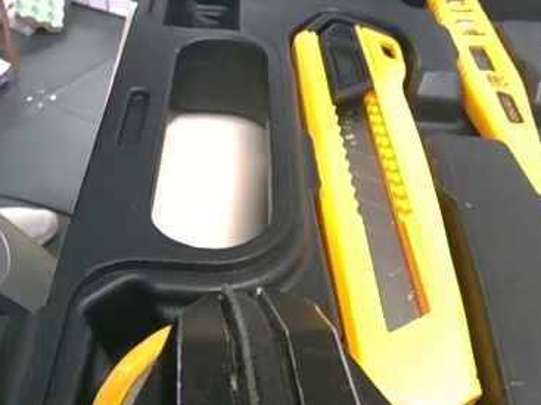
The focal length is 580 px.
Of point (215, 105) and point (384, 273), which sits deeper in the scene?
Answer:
Point (215, 105)
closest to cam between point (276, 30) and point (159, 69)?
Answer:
Point (159, 69)
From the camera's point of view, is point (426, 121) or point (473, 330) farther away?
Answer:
Point (426, 121)
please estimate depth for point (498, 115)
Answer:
Approximately 17.1 cm
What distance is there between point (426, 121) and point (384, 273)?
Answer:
Approximately 7.2 cm
